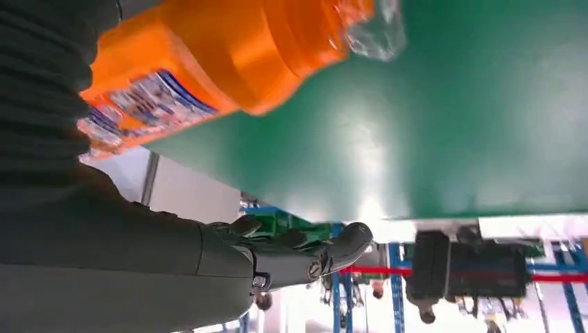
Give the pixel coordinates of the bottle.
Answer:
(207, 62)

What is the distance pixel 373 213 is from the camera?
0.724 meters
